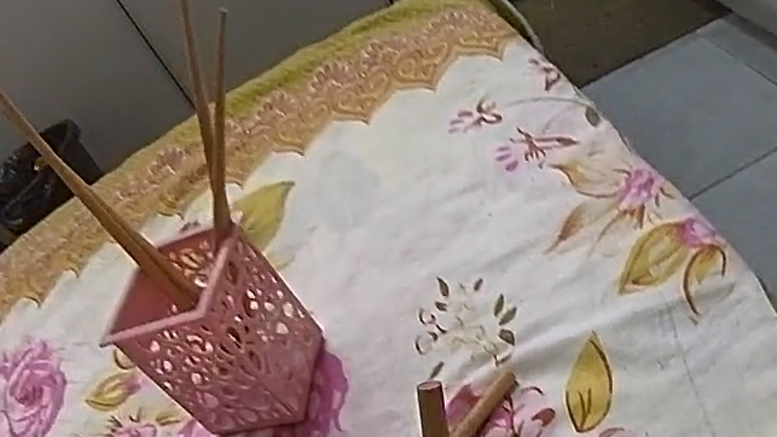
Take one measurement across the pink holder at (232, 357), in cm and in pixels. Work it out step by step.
True size ≈ 9.2 cm
Edge pixels: (174, 398), (278, 274)
Apparent size = √((278 − 174)² + (398 − 274)²) = 162 px
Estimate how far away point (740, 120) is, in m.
0.890
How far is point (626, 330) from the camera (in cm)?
35.8
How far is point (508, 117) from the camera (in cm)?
52.3
